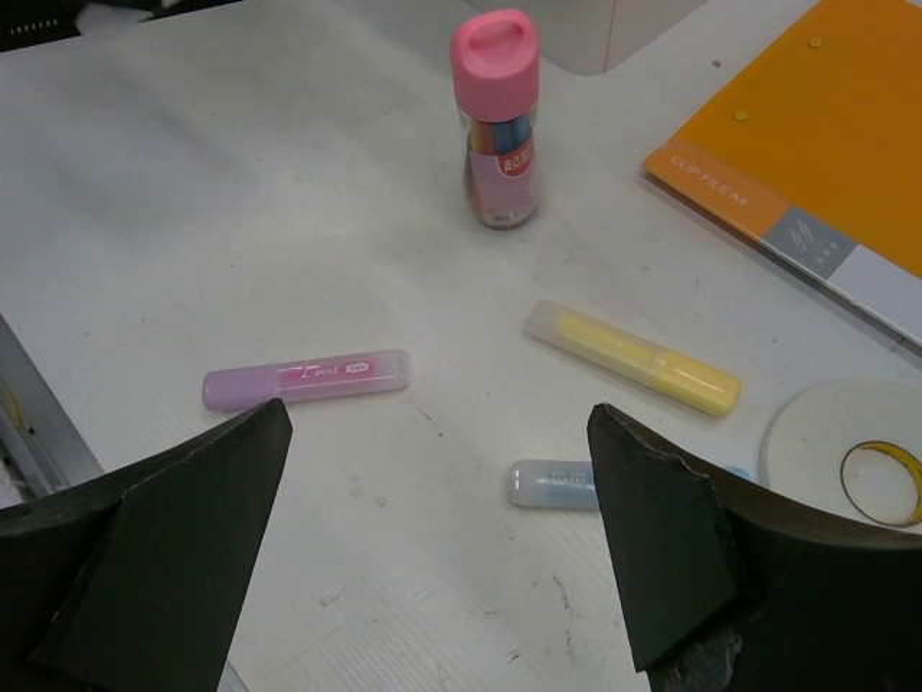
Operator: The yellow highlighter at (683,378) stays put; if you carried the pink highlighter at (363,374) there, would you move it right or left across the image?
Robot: right
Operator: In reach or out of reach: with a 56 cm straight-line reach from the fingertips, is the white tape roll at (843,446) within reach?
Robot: yes
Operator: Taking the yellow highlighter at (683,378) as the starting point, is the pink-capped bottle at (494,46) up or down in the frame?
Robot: up
